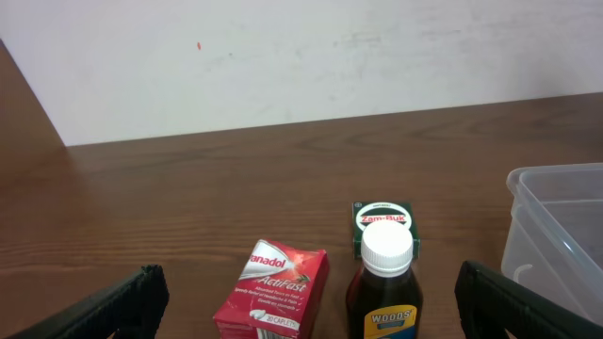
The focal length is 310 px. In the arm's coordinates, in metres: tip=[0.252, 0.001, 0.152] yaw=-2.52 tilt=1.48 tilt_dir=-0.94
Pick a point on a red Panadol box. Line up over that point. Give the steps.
Red Panadol box: pixel (268, 310)
Where the gripper would land: below the picture
Error right in the picture ~ -0.038 m
Error up in the picture ~ 0.080 m
Picture right, in the arm's axes = (cos(yaw), sin(yaw)) = (cos(-2.52), sin(-2.52)) = (-0.813, -0.582)
Picture up, in the arm's axes = (-sin(yaw), cos(yaw)) = (0.582, -0.813)
Move = error right * picture right + error up * picture up = -0.038 * (-0.813, -0.582) + 0.080 * (0.582, -0.813) = (0.077, -0.043) m
New position = tip + move = (0.252, 0.001) + (0.077, -0.043) = (0.329, -0.042) m
Distance to move = sqrt(0.077**2 + (-0.043)**2) = 0.088 m
Lined up already (within 0.02 m)? 0.088 >= 0.02, so no
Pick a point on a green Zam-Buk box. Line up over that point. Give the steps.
Green Zam-Buk box: pixel (369, 212)
Where the gripper would land: below the picture
Error right in the picture ~ 0.058 m
Error up in the picture ~ 0.193 m
Picture right, in the arm's axes = (cos(yaw), sin(yaw)) = (cos(-2.52), sin(-2.52)) = (-0.813, -0.582)
Picture up, in the arm's axes = (-sin(yaw), cos(yaw)) = (0.582, -0.813)
Move = error right * picture right + error up * picture up = 0.058 * (-0.813, -0.582) + 0.193 * (0.582, -0.813) = (0.065, -0.191) m
New position = tip + move = (0.252, 0.001) + (0.065, -0.191) = (0.317, -0.190) m
Distance to move = sqrt(0.065**2 + (-0.191)**2) = 0.202 m
Lined up already (within 0.02 m)? 0.202 >= 0.02, so no
